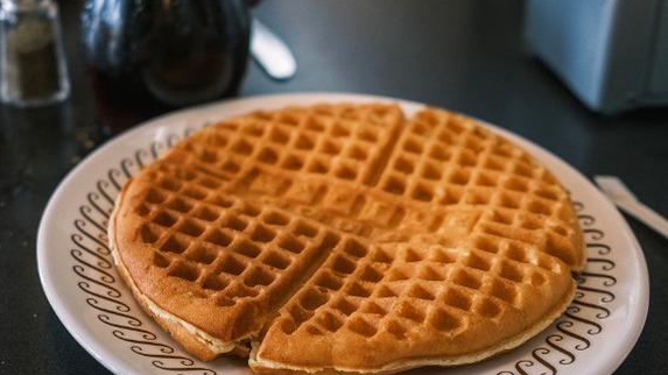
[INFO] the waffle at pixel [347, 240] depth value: 601mm
